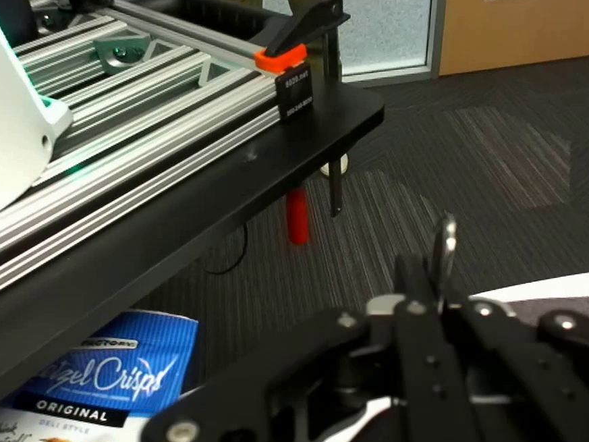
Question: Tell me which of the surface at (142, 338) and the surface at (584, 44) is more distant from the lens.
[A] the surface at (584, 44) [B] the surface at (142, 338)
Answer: A

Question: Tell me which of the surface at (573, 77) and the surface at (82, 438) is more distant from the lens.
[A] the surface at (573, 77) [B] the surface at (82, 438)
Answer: A

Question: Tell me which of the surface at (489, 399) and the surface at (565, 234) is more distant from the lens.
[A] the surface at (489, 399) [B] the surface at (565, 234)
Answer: B

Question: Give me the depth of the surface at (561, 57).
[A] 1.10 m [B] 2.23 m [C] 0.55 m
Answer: B

